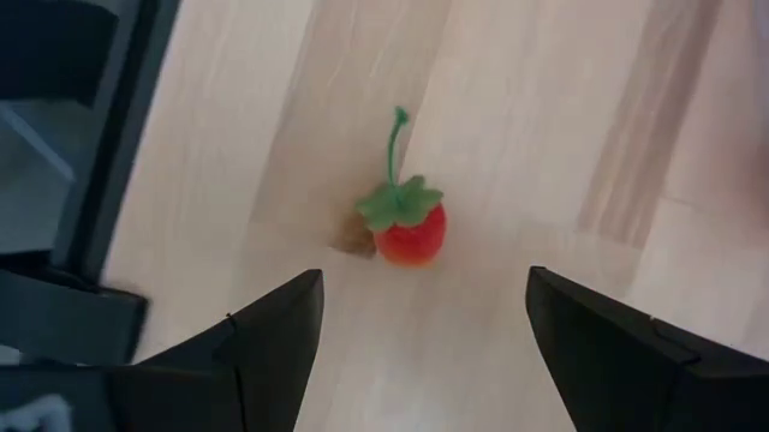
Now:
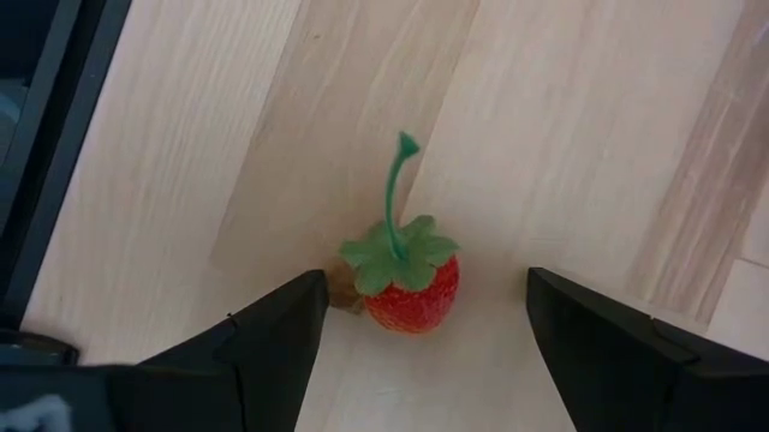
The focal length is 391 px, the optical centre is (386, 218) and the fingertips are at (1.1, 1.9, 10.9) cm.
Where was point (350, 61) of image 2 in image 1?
[351, 57]
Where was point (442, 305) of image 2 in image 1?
[435, 241]
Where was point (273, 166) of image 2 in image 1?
[296, 144]
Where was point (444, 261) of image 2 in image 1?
[433, 207]
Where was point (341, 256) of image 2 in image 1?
[355, 209]
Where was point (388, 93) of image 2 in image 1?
[383, 80]
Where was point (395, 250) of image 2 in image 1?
[396, 199]
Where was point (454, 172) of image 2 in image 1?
[438, 142]
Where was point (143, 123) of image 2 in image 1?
[190, 111]
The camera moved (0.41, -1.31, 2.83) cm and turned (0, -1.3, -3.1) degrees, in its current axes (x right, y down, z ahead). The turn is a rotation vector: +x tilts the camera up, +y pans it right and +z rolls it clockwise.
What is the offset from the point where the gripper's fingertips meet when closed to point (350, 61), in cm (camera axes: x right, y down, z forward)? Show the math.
Match in image 1: (351, 57)
Lens distortion: small
With the camera's turn undone = (351, 57) rotated by (0, 1.3, 3.1) degrees = (369, 56)
Shift in x = 369 - 350 = 19 px
Pixels from centre = 369 - 386 = -17 px
Depth = (focal length · move right - pixels from centre · move ahead) / shift = (391 · 0.41 - (-17) · 2.83) / 19 = (160.31 - (-48.11)) / 19 = 208.42 / 19 = 11.0 cm
Right of the camera = (x - centre x) · depth / focal length = (350 - 386) · 11.0 / 391 = -1.0 cm
Down from the camera = (y - centre y) · depth / focal length = (61 - 218) · 11.0 / 391 = -4.4 cm
Offset = (right, down, depth) - fingertips = (-1.0, -4.4, 11.0) - (1.1, 1.9, 10.9) = (-2.1, -6.3, 0.1) cm
Between the fingers? no
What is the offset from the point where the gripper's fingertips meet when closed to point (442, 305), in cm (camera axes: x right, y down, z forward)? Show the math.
Match in image 1: (435, 241)
Lens distortion: small
With the camera's turn undone = (435, 241) rotated by (0, 1.3, 3.1) degrees = (443, 244)
Shift in y = 244 - 305 = -61 px
Pixels from centre = 244 - 218 = 26 px
Depth = (focal length · move down - pixels from centre · move ahead) / shift = (391 · (-1.31) - 26 · 2.83) / (-61) = (-512.21 - 73.58) / (-61) = -585.79 / (-61) = 9.6 cm
Right of the camera = (x - centre x) · depth / focal length = (442 - 386) · 9.6 / 391 = 1.4 cm
Down from the camera = (y - centre y) · depth / focal length = (305 - 218) · 9.6 / 391 = 2.1 cm
Offset = (right, down, depth) - fingertips = (1.4, 2.1, 9.6) - (1.1, 1.9, 10.9) = (0.3, 0.2, -1.3) cm
Between the fingers? yes
